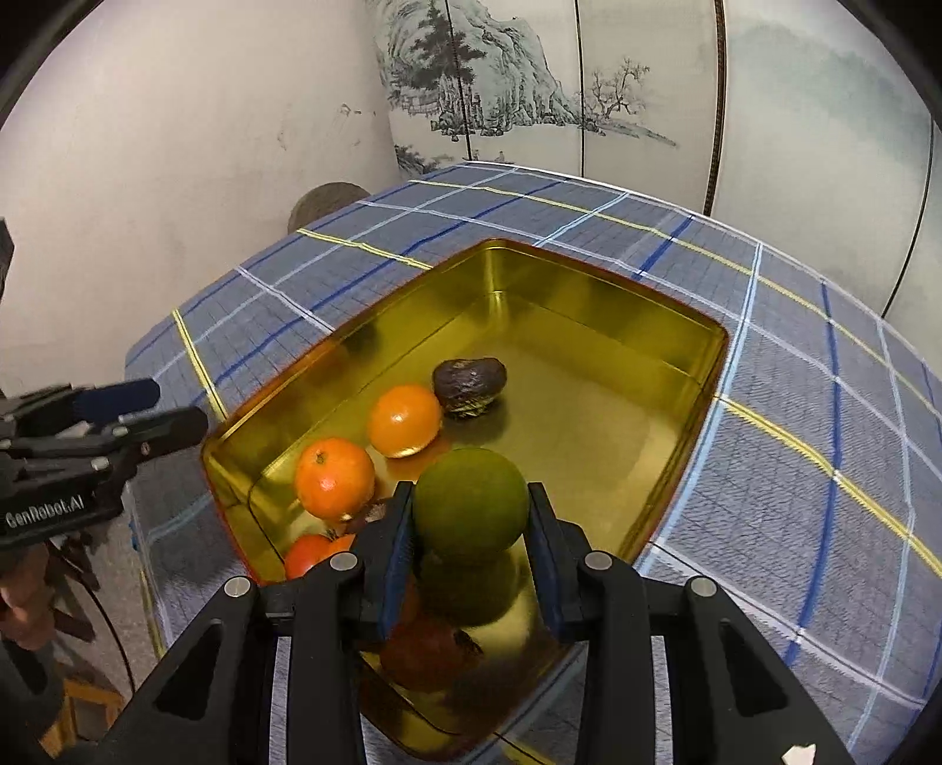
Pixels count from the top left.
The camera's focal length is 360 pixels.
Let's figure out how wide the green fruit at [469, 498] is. 1.3 inches
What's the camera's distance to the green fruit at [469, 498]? 3.8 inches
